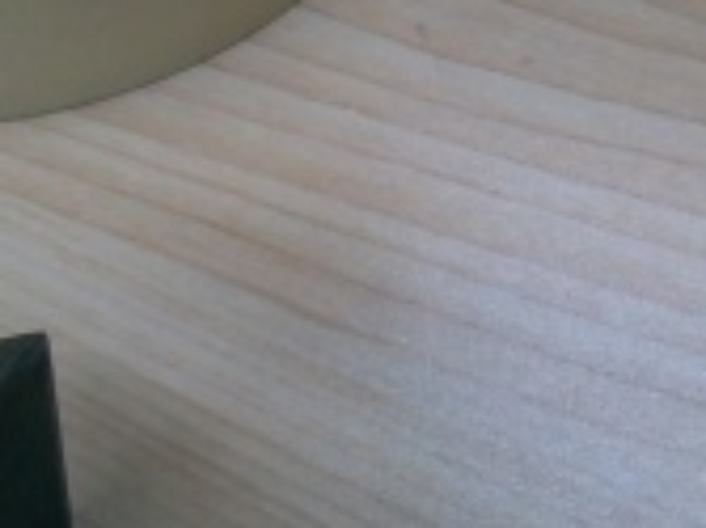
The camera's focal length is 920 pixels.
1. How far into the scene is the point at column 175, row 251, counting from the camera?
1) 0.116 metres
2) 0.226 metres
1)
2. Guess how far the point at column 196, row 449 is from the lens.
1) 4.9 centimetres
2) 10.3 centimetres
2)
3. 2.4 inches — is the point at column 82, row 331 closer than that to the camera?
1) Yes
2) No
2)
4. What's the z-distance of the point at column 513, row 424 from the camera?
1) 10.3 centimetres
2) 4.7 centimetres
1)
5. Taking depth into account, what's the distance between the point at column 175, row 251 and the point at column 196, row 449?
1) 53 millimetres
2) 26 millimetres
2)
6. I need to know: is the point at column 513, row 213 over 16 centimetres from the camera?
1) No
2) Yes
1)
